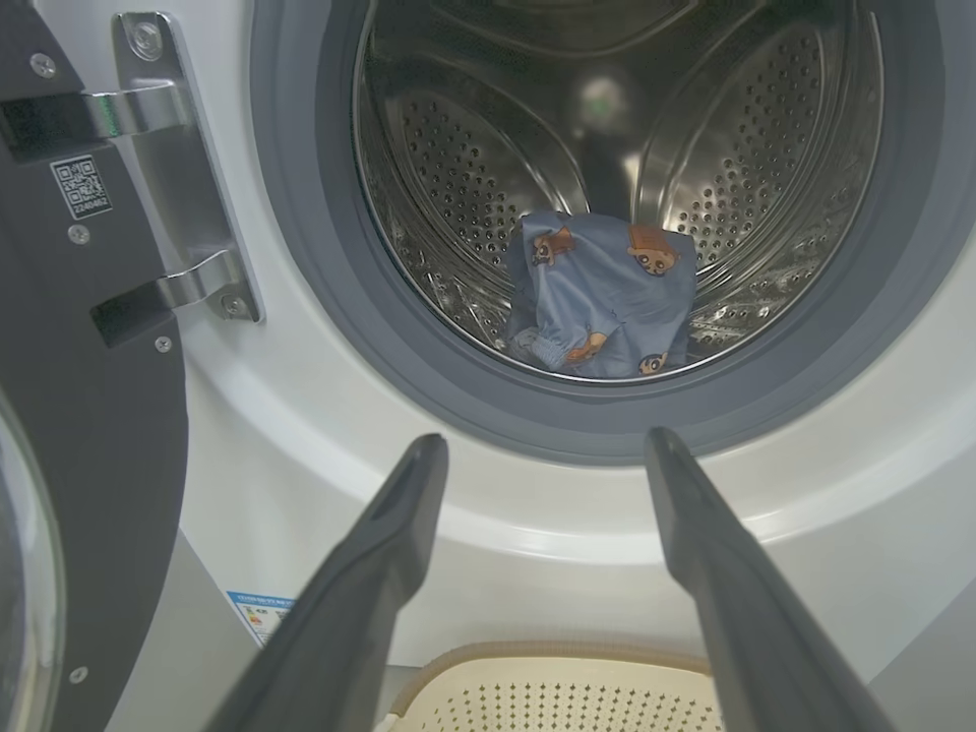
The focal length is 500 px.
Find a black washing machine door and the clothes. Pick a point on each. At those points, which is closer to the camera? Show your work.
Black washing machine door: pixel (32, 406), depth: about 17.6 cm
Clothes: pixel (601, 294), depth: about 39.4 cm
Depths: 17.6 < 39.4
Closer: black washing machine door
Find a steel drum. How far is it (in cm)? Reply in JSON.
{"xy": [724, 153], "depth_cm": 56.6}
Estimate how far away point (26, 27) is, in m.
0.156
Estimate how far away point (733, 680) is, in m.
0.066
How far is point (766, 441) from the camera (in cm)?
31.8
